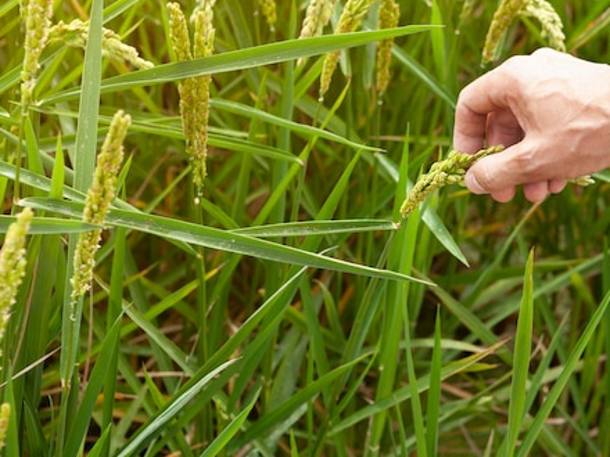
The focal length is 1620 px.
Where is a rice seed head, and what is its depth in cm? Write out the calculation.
Position in the image: (192, 100)
Endpoints: (175, 3), (201, 194)
Span in pixels = √((201 − 175)² + (194 − 3)²) = 193 px
Real span ≈ 12.7 cm
Distance = focal length × real span / span in pixels = 1620 × 12.7 / 193 = 106.6 cm
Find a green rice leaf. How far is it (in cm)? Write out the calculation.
Position in the image: (219, 240)
Endpoints: (22, 201), (427, 281)
Span in pixels = √((427 − 22)² + (281 − 201)²) = 413 px
Real span ≈ 26.6 cm
Distance = focal length × real span / span in pixels = 1620 × 26.6 / 413 = 104.3 cm
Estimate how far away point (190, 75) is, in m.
1.05
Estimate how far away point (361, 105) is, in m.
1.50
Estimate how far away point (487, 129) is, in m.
1.32
